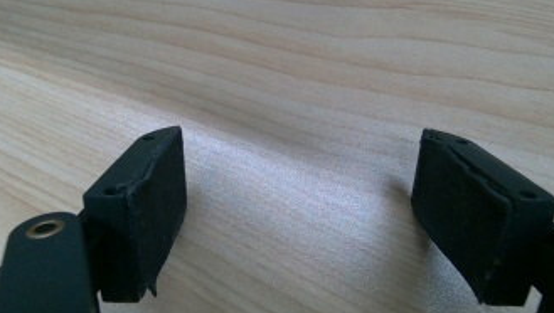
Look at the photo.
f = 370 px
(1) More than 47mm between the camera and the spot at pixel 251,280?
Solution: Yes.
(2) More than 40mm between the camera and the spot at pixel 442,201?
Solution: Yes.
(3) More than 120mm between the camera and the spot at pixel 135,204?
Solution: No.
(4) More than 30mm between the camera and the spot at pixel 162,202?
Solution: Yes.
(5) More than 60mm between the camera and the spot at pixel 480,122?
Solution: Yes.
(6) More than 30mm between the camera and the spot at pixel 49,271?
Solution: Yes.
